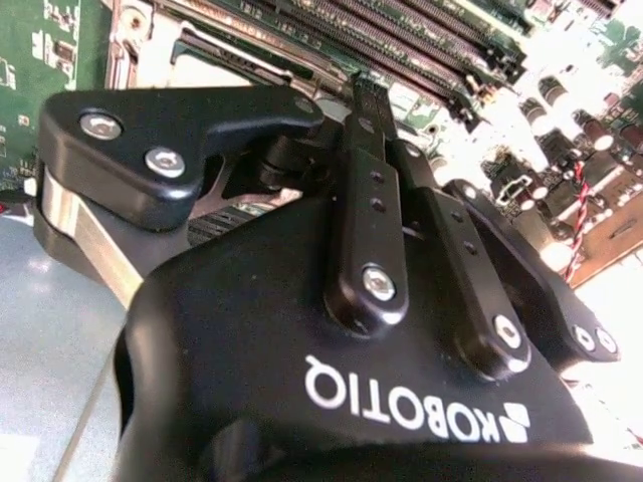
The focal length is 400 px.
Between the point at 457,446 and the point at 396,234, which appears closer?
the point at 457,446

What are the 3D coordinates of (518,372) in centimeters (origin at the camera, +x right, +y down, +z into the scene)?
(3.3, 2.2, 6.5)

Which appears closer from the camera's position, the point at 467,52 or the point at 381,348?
the point at 381,348

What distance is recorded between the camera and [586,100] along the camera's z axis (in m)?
0.151

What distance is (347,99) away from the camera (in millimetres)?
142

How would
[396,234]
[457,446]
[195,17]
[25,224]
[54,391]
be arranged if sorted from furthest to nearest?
[25,224] > [54,391] > [195,17] > [396,234] > [457,446]

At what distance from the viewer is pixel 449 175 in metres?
0.173

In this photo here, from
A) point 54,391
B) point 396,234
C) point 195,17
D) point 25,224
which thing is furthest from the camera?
point 25,224

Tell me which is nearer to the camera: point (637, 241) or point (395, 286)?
point (395, 286)

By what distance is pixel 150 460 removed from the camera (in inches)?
1.79

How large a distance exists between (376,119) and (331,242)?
61mm

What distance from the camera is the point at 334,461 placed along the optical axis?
4.5 centimetres

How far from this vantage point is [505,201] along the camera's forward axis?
0.169 meters

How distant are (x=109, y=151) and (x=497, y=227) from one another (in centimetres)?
9.2

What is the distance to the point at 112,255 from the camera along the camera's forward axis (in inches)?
2.70

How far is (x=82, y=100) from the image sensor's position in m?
0.072

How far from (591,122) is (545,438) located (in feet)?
0.459

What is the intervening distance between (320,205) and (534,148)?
0.125 metres

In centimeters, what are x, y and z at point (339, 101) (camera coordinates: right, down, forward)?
(0.7, -5.0, 14.6)

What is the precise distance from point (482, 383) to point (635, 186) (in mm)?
144

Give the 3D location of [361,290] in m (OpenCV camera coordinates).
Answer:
(0.006, 0.008, 0.061)

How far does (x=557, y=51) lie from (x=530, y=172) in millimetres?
50

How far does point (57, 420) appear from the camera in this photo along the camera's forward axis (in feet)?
0.485
